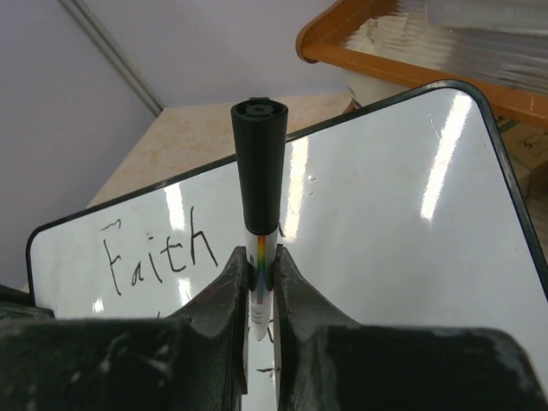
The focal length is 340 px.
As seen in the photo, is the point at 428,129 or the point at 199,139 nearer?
the point at 428,129

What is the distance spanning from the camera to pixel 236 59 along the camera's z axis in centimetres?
63.6

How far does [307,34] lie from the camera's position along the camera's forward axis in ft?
1.23

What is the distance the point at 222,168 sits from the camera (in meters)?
0.27

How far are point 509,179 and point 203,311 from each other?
0.667 feet

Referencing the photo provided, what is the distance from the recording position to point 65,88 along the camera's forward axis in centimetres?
69.2

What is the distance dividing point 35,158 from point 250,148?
74.5 cm

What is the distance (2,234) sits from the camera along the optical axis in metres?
0.63

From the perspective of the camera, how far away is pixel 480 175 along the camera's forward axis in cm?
20.7

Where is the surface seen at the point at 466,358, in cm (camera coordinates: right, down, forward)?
(1.8, 1.5, 3.2)

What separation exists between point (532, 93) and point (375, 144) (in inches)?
4.11

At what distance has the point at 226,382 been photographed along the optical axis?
0.06 m

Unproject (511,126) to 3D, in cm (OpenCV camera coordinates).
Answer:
(21.7, -7.2, 30.8)

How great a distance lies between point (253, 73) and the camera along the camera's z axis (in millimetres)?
646

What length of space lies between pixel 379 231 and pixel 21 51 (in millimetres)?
739

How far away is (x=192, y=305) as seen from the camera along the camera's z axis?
0.282 feet

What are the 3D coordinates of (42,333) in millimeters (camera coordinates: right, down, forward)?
(-23, 13, 33)

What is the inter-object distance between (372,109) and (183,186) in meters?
0.16

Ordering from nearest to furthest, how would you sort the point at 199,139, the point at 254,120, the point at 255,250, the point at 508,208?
the point at 254,120
the point at 255,250
the point at 508,208
the point at 199,139

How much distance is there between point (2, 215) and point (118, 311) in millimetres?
505

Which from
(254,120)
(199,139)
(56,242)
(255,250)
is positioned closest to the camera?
(254,120)

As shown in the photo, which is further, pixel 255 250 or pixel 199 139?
pixel 199 139

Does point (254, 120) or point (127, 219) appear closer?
point (254, 120)
